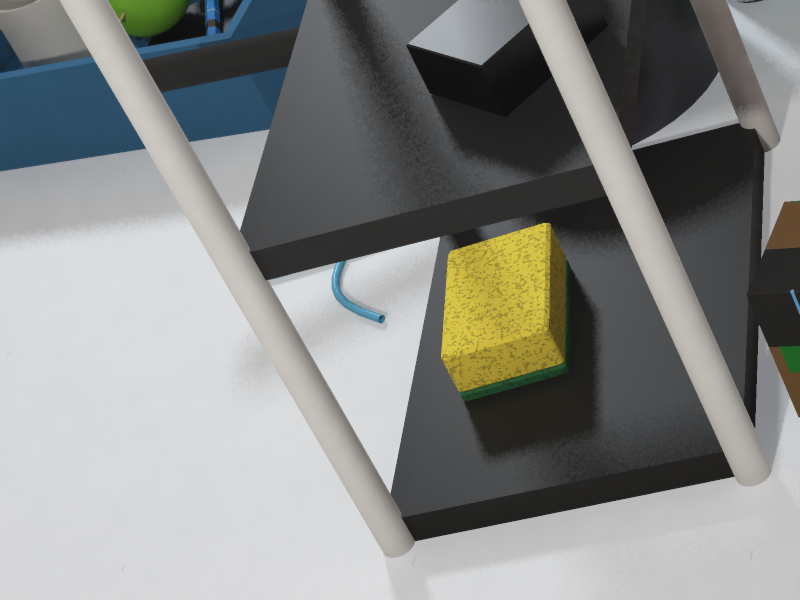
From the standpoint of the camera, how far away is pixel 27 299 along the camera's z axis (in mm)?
1568

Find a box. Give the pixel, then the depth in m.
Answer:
[490,52], 1.110 m

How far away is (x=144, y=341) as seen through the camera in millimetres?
1475

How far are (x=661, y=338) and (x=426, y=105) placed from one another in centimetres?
18.9

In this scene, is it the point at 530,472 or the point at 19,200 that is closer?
the point at 530,472

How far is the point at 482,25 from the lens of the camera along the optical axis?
113.1 centimetres

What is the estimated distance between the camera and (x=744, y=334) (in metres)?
1.22

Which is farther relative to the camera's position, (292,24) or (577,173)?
(292,24)

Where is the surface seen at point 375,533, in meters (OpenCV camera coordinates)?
(-0.012, 0.118, 1.222)

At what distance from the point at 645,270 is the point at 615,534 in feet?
0.51

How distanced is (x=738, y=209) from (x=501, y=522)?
0.737 feet

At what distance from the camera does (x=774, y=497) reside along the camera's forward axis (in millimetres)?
1152

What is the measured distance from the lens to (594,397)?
123.4 cm

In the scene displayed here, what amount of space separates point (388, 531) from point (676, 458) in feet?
0.50

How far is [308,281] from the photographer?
1452 mm

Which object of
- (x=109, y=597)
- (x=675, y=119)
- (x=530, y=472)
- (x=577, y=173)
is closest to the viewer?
(x=577, y=173)

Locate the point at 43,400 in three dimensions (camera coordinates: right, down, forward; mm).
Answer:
(-216, 61, 1470)

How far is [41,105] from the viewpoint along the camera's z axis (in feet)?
5.44
